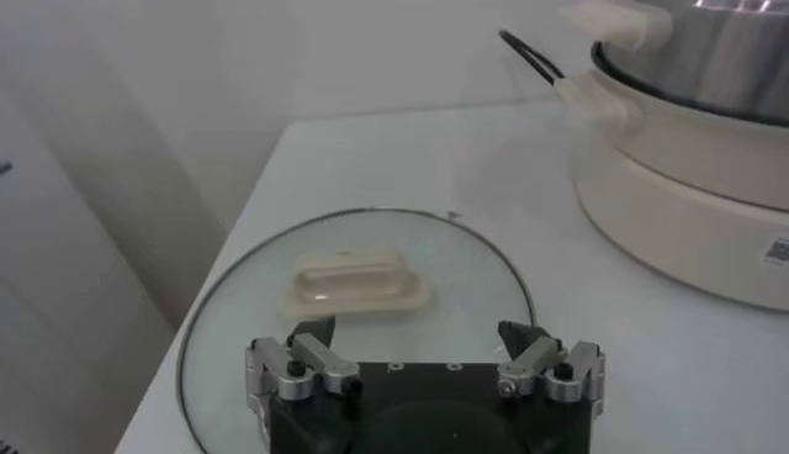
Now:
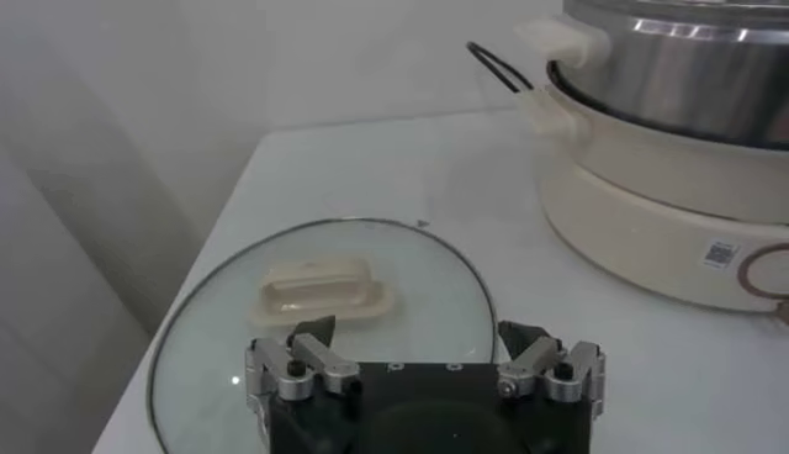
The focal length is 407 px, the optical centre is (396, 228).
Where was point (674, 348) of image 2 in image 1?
[728, 349]
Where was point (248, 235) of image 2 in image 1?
[276, 223]
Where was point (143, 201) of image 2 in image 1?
[169, 191]
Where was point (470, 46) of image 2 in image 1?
[503, 34]
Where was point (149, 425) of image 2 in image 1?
[180, 411]
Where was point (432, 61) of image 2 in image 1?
[462, 50]
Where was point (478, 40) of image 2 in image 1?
[511, 29]
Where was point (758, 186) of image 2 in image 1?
out of view
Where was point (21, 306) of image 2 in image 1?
[53, 291]
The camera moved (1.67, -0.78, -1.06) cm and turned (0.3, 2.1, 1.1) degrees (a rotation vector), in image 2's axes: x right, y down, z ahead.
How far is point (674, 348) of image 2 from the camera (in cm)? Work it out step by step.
Same point in image 1: (728, 349)
Lens distortion: small
With the camera's turn undone = (728, 349) rotated by (-0.3, -2.1, -1.1) degrees = (707, 342)
Parallax in x = 707 - 674 = 33 px
Pixels from centre = 707 - 396 = 311 px
Depth = (focal length × move right - pixels from centre × move ahead) / parallax = (407 × 1.67 - 311 × (-1.06)) / 33 = (679.69 - (-329.66)) / 33 = 1009.35 / 33 = 30.6 cm
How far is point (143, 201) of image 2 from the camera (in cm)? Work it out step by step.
Same point in image 1: (169, 191)
Lens distortion: small
With the camera's turn undone = (169, 191) rotated by (-0.3, -2.1, -1.1) degrees = (148, 197)
Parallax in x = 148 - 143 = 5 px, too small to triangulate
Depth by eye ≈ 73.0 cm
